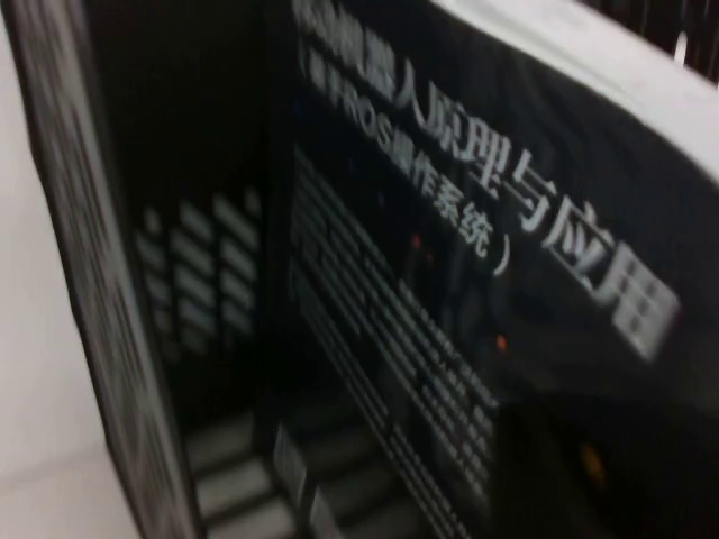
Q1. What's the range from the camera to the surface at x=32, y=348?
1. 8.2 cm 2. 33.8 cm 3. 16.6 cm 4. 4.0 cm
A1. 2

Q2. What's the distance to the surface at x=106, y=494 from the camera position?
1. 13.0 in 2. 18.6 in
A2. 1

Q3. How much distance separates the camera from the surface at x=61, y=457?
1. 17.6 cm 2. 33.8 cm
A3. 2

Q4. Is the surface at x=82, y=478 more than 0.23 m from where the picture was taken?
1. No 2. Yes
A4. 2

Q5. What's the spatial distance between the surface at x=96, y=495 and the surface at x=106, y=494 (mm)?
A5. 5 mm.

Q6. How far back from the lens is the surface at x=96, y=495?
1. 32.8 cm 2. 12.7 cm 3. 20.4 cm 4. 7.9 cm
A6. 1

